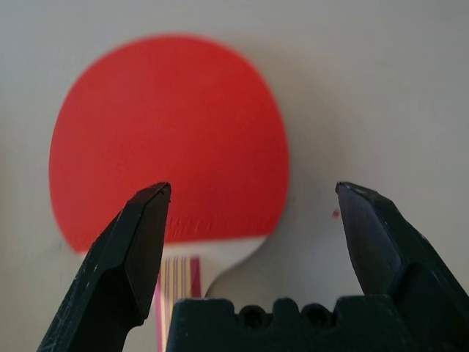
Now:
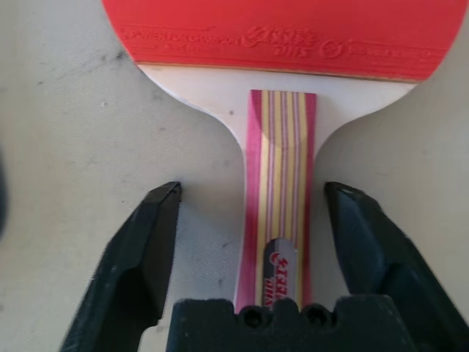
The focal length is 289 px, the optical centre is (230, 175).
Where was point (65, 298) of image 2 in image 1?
out of view
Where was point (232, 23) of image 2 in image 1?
hidden
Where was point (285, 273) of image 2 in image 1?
out of view
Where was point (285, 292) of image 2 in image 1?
out of view
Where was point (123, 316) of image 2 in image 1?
on the gripper
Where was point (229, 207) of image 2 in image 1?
out of view
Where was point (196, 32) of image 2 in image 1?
hidden
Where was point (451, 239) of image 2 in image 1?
out of view
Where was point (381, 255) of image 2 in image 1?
on the gripper
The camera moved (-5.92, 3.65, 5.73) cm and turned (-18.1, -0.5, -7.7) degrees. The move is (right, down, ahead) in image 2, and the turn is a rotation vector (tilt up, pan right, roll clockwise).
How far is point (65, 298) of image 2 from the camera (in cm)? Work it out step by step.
Match in image 1: out of view, so can't triangulate
Depth ~ 11.7 cm
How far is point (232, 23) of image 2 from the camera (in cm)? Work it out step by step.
Match in image 1: hidden, so can't triangulate
Depth ~ 10.3 cm
